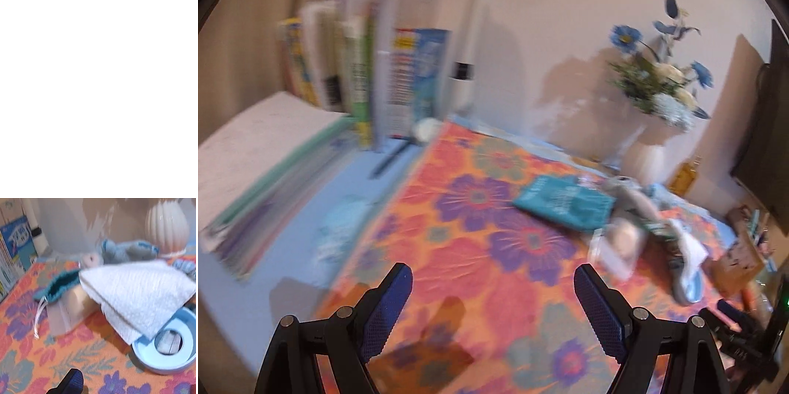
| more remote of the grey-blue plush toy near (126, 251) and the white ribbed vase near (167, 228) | The white ribbed vase |
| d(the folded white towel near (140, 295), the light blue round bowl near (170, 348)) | 2 inches |
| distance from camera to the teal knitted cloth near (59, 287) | 11 inches |
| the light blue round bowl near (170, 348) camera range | 6 inches |
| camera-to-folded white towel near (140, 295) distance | 6 inches |
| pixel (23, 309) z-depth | 14 inches |
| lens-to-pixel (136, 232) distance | 17 inches |
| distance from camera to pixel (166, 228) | 11 inches |
